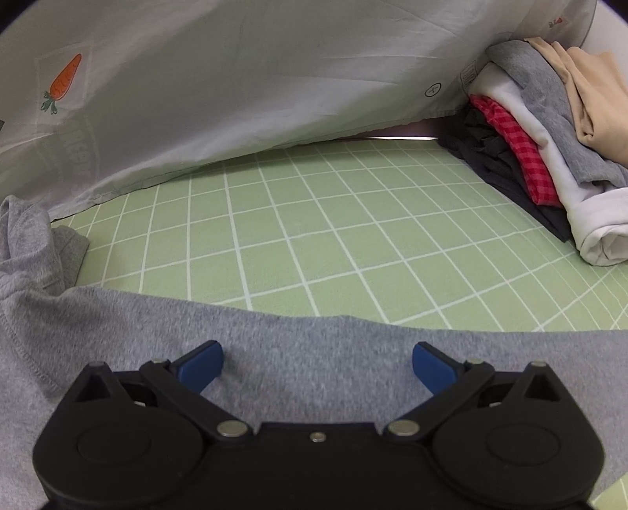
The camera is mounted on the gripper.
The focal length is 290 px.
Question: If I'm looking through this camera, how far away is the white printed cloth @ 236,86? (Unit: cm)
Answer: 23.9

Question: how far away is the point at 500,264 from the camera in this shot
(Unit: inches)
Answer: 8.4

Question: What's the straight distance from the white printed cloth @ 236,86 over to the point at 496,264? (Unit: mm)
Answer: 292

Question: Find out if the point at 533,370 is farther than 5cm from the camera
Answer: yes

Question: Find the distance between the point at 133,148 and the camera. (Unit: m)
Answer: 0.245

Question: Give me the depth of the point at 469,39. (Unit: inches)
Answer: 9.1

